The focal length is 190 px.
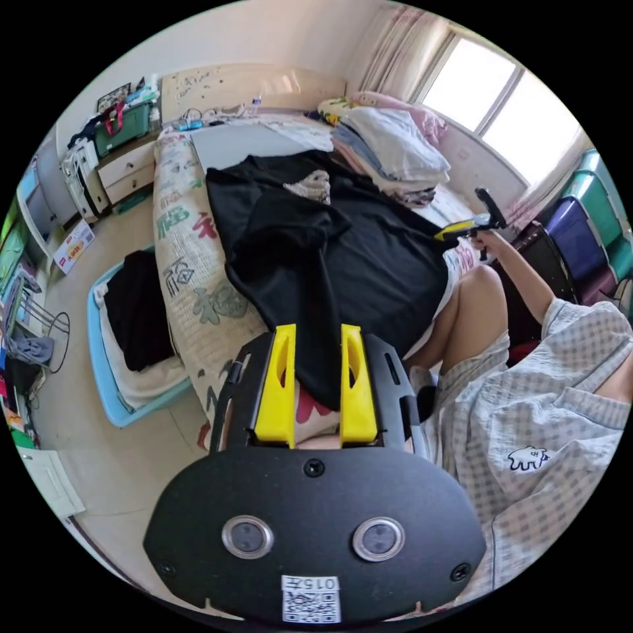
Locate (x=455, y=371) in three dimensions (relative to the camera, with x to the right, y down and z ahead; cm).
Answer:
(36.8, 13.2, 40.9)

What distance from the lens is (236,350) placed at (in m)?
0.237

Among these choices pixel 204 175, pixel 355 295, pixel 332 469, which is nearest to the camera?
pixel 332 469

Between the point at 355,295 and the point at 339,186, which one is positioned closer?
the point at 355,295

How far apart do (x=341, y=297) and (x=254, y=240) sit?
0.174m

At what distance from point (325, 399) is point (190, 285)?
0.908ft

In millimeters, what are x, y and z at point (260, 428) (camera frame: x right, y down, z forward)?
(-22, 40, 61)

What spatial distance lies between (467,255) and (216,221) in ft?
2.756

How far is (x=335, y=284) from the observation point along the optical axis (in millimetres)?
297

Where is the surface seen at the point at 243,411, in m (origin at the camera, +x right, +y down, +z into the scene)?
(-0.031, 0.036, 0.066)

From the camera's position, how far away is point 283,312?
26.1 cm

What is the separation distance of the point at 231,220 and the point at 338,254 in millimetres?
226

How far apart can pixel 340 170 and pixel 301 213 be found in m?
0.317

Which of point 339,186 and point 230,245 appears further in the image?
point 339,186

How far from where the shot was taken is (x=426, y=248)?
42.0 cm

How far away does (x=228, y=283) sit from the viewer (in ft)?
0.887

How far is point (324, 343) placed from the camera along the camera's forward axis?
0.831ft

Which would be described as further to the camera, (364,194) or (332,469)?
(364,194)

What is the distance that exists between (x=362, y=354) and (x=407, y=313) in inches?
10.63

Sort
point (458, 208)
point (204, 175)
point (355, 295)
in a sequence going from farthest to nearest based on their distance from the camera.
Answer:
point (458, 208) > point (204, 175) > point (355, 295)

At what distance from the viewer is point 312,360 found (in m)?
0.243

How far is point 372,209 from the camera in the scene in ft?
1.421

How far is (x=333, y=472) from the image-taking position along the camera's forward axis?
43 mm
